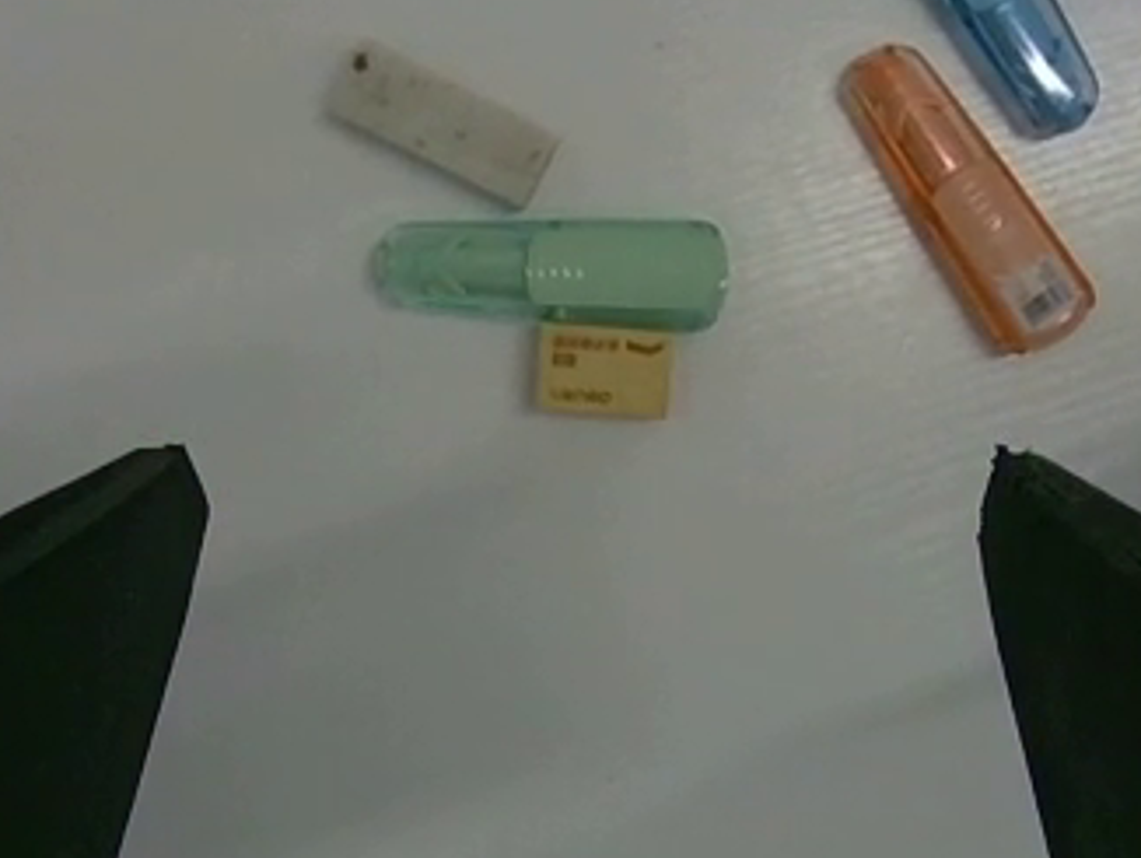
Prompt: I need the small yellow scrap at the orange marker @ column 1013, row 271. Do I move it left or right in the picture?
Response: Right

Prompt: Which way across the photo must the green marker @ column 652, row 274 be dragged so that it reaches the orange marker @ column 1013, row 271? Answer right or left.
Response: Right

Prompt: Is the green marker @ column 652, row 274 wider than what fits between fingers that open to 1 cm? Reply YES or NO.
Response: YES

